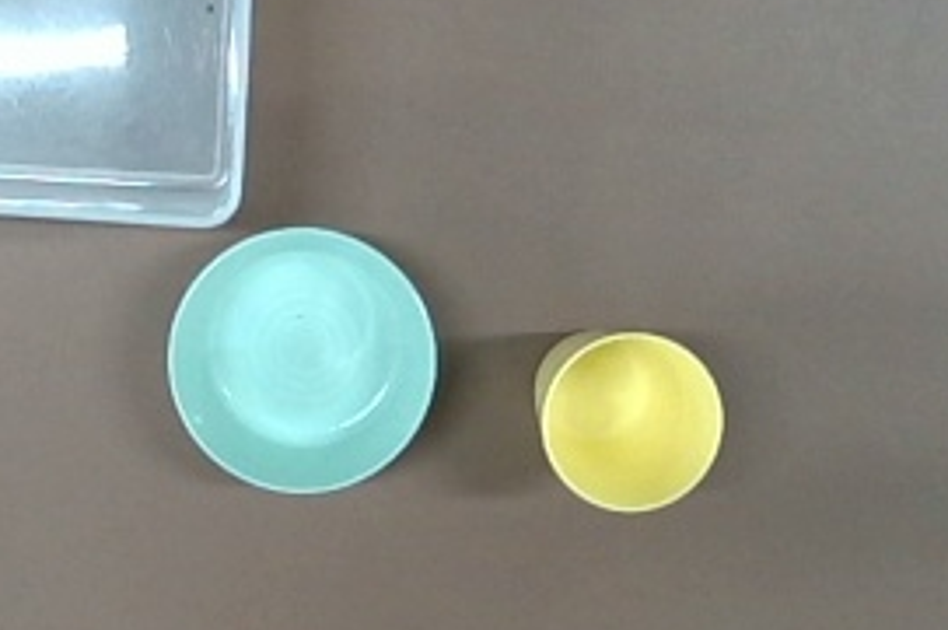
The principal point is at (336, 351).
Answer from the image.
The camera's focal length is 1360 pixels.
Using the camera axes x right, y down, z forward, what are the x, y, z coordinates of the yellow cup in centimeters?
Answer: (13.7, 2.2, 64.4)
